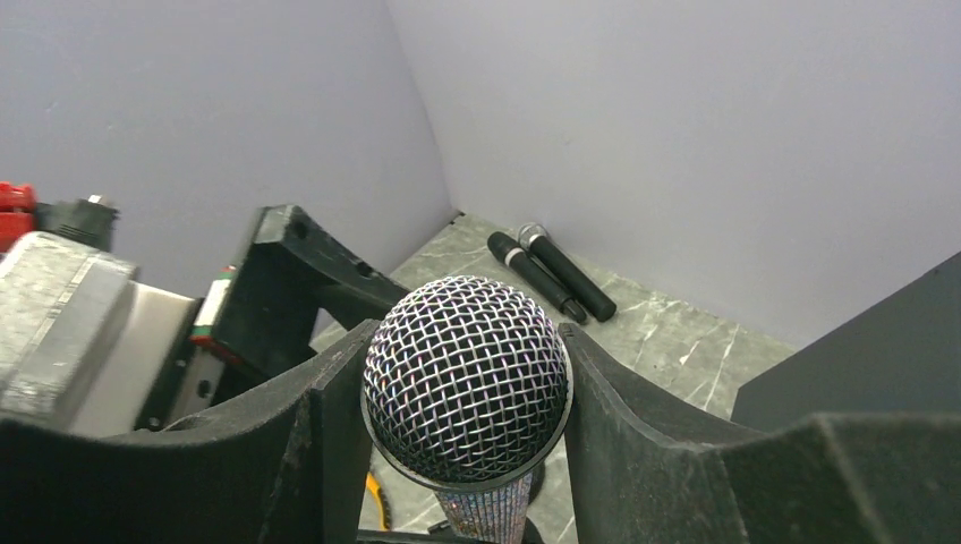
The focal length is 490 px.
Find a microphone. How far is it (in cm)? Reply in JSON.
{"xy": [468, 385], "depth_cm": 10.2}
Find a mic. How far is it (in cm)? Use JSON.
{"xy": [532, 235], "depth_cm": 82.5}
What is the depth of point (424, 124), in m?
0.895
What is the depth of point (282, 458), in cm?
7.6
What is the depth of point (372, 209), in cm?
87.3
